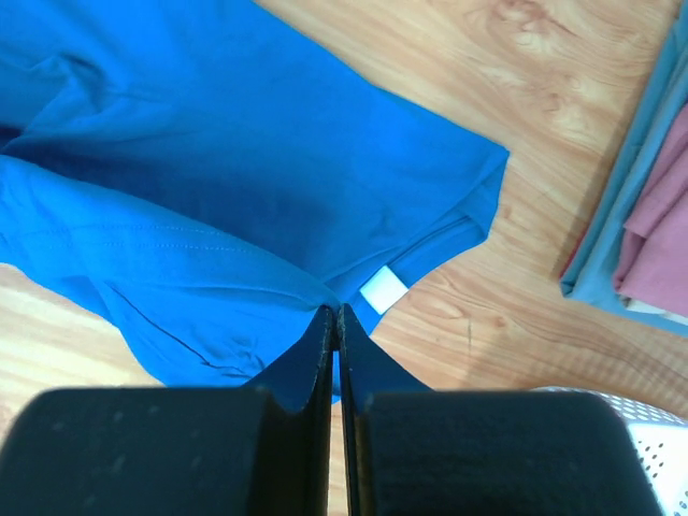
Quick one: is the white label under 41 mm wide? Return a boolean.

true

At what distance from the camera does the cloth at (209,182) appear?

The picture puts the cloth at (209,182) at a depth of 256 mm.

I'd like the distance from the camera to the white label.

The depth of the white label is 284 mm.

